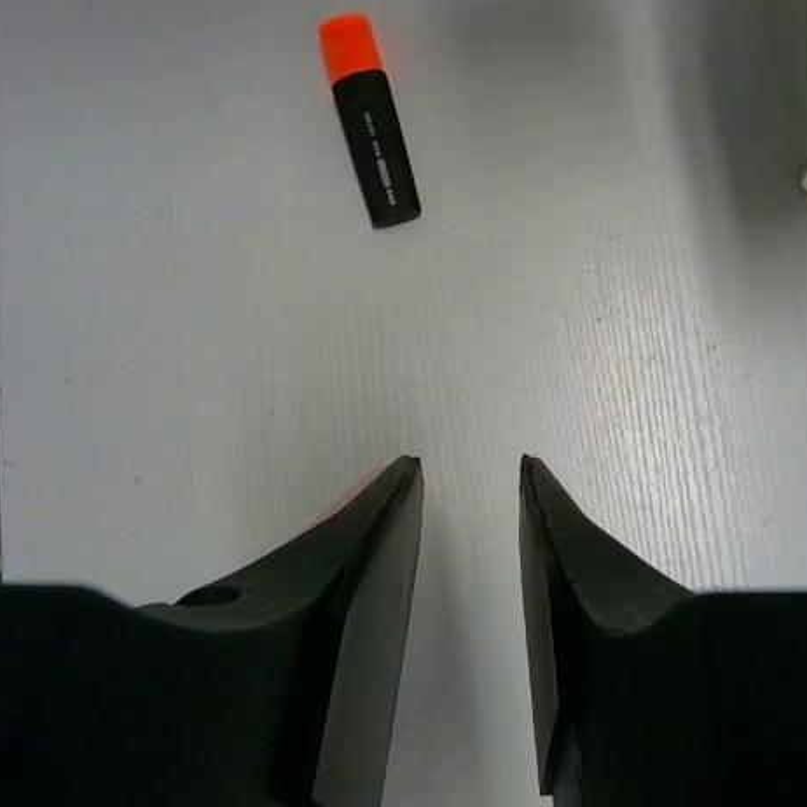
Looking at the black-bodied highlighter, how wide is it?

2.6 centimetres

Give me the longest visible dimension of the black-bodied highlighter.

10.6 centimetres

